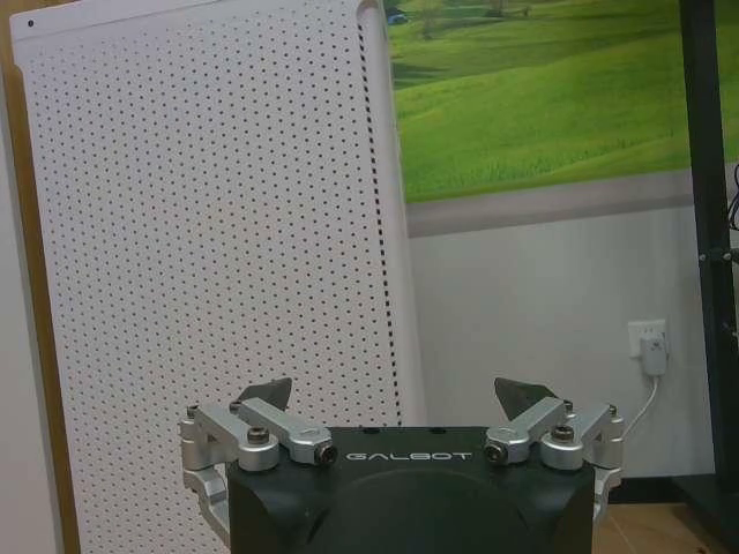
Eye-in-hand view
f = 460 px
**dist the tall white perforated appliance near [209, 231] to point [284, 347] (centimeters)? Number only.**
19.8

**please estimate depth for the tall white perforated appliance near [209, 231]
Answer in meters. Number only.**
0.648

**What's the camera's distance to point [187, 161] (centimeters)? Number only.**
64.8

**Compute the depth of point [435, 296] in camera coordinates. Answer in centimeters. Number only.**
113.2

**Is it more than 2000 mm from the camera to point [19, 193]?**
no

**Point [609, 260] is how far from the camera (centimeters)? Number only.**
106.6

